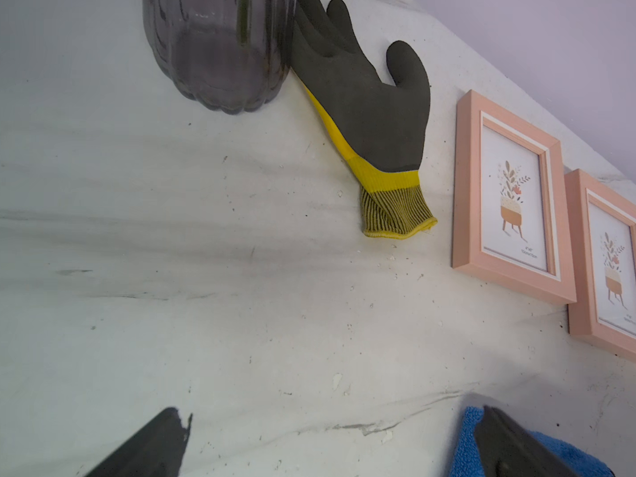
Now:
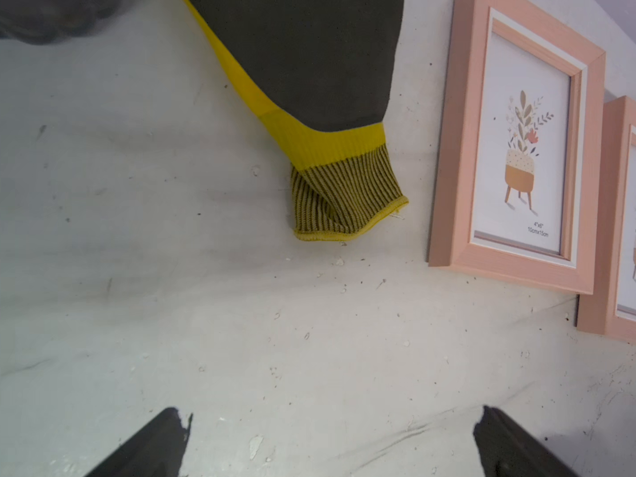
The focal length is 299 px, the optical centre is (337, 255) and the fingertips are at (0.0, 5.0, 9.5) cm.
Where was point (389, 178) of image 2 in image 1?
[424, 205]
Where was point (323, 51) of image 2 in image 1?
[384, 127]
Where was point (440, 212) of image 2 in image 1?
[459, 231]
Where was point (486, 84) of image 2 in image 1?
[482, 154]
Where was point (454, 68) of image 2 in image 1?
[460, 144]
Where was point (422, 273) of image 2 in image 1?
[448, 273]
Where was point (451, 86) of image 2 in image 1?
[459, 154]
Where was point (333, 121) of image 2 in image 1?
[390, 166]
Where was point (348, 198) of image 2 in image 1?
[399, 213]
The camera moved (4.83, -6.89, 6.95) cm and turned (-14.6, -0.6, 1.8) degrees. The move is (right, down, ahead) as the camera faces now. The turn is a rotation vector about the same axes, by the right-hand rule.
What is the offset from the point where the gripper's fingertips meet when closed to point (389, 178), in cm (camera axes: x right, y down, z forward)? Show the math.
In image 1: (424, 205)
Lens distortion: small
Corrected for the turn = (424, 205) rotated by (14.6, 0.6, -1.8) degrees = (432, 118)
Shift in y = 118 - 178 = -60 px
Pixels from centre = 118 - 255 = -137 px
Depth = (focal length · move down - pixels from centre · move ahead) / shift = (299 · (-6.89) - (-137) · 6.95) / (-60) = (-2060.11 - (-952.15)) / (-60) = -1107.96 / (-60) = 18.5 cm
Right of the camera ≈ 3.2 cm
Down from the camera ≈ -4.5 cm
Offset = (right, down, depth) - fingertips = (3.2, -4.5, 18.5) - (0.0, 5.0, 9.5) = (3.2, -9.5, 9.0) cm
Between the fingers? no
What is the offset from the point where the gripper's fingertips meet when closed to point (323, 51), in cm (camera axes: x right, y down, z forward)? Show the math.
In image 1: (384, 127)
Lens distortion: small
Corrected for the turn = (384, 127) rotated by (14.6, 0.6, -1.8) degrees = (389, 21)
Shift in x = 389 - 323 = 66 px
Pixels from centre = 389 - 337 = 52 px
Depth = (focal length · move right - pixels from centre · move ahead) / shift = (299 · 4.83 - 52 · 6.95) / 66 = (1444.17 - 361.4) / 66 = 1082.77 / 66 = 16.4 cm
Right of the camera ≈ -0.7 cm
Down from the camera ≈ -10.5 cm
Offset = (right, down, depth) - fingertips = (-0.7, -10.5, 16.4) - (0.0, 5.0, 9.5) = (-0.7, -15.5, 6.9) cm
Between the fingers? no
